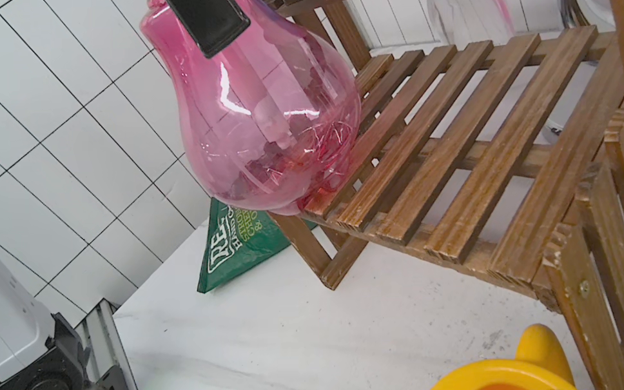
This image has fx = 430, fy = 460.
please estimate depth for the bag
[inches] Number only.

24.5

